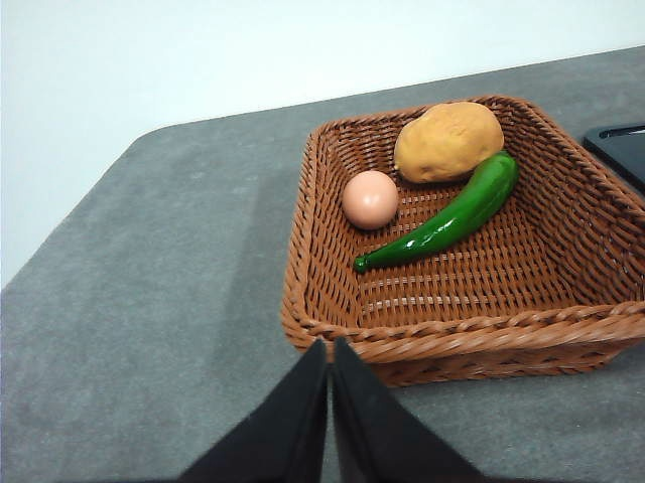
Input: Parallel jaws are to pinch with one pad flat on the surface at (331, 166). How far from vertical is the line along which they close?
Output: Approximately 65°
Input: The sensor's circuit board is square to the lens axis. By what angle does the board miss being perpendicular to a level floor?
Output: Approximately 33°
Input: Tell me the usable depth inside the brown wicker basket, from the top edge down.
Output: Approximately 5.5 centimeters
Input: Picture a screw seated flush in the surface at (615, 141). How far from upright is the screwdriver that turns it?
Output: Approximately 6°
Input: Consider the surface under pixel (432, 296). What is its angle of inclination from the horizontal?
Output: Approximately 2°
